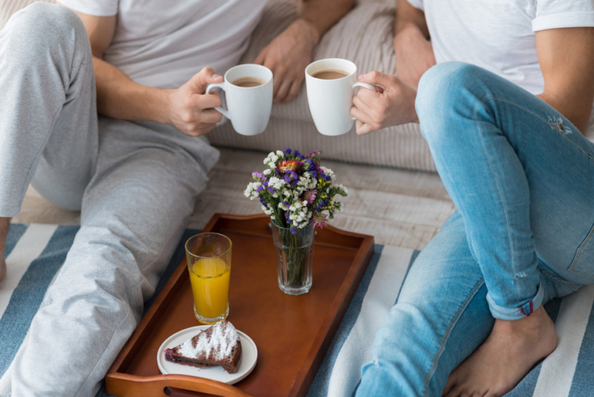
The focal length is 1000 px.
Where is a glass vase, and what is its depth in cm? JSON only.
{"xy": [293, 257], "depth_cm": 166.2}
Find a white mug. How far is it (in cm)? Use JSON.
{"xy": [332, 95], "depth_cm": 160.6}
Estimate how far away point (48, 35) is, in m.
1.672
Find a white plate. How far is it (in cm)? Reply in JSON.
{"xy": [207, 370], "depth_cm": 156.0}
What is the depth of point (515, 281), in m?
1.458
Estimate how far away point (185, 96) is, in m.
1.737
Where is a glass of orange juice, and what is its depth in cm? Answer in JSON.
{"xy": [209, 275], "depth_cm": 160.9}
